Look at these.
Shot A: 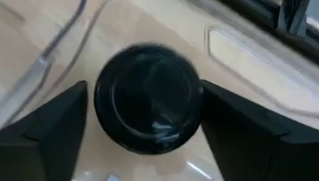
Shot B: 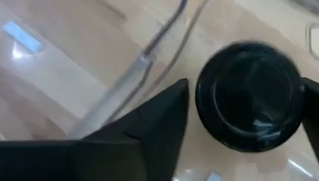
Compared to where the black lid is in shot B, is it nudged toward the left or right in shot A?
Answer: left
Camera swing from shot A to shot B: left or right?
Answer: left
